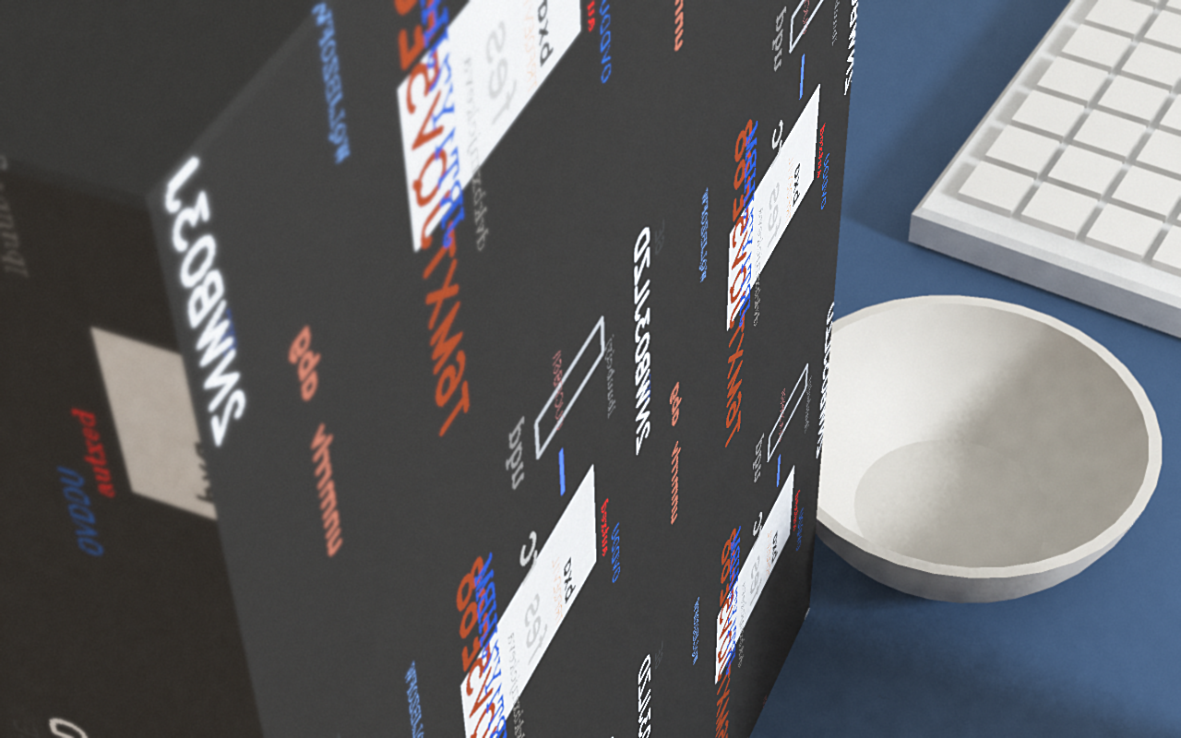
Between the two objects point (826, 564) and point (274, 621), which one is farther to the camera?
point (826, 564)

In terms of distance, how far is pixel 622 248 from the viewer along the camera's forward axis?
304 millimetres

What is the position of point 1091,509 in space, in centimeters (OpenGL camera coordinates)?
(12.2, -3.4, -52.4)

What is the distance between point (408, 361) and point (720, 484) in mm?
163

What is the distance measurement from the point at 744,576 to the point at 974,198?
200 millimetres

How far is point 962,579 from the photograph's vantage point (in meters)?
0.48

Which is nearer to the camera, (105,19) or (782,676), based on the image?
(105,19)

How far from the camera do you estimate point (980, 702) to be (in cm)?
49.8

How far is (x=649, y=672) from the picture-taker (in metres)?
0.39

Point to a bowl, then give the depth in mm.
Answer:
(978, 448), 550 mm

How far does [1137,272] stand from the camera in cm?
58.1

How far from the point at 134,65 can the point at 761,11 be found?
0.16 metres

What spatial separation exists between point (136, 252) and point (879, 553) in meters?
0.32

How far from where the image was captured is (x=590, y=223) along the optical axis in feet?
0.94

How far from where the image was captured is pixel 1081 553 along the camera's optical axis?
48.6cm

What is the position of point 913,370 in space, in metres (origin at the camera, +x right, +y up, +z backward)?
(0.083, 0.000, -0.552)

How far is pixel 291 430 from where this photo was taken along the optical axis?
0.22 m
